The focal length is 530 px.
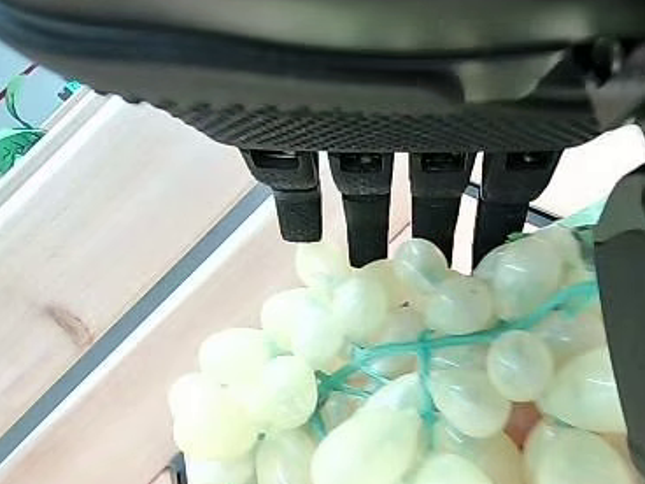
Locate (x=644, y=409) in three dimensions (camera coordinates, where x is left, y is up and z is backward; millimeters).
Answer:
(-47, -24, -70)

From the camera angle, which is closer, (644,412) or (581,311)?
(644,412)

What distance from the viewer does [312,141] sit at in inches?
3.09

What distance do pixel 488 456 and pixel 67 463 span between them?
23.5cm

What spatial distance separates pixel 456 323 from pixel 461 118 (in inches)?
3.07

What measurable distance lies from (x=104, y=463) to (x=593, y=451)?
0.252 m

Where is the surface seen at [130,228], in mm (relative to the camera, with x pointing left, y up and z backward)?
(91, 5, -272)

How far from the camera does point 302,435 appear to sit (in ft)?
0.510

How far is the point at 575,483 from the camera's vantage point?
98 mm

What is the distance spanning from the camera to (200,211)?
0.279 metres

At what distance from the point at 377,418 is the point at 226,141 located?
0.262ft

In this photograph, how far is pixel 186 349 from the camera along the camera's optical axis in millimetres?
276

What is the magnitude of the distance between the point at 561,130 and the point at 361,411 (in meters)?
0.091

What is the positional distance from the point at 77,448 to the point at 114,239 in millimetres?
107

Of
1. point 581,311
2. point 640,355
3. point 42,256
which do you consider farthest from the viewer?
point 42,256

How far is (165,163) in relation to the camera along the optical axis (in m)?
0.270

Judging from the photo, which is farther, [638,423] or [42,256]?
[42,256]

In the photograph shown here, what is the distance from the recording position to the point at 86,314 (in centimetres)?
27.5

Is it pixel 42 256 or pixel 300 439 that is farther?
pixel 42 256

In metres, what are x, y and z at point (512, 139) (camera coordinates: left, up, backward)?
(-0.026, 0.014, -0.072)

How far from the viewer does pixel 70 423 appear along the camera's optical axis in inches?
10.65

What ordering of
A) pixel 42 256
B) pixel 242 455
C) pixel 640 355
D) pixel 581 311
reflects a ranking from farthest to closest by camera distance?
pixel 42 256
pixel 242 455
pixel 581 311
pixel 640 355

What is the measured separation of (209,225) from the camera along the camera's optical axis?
28.2 cm
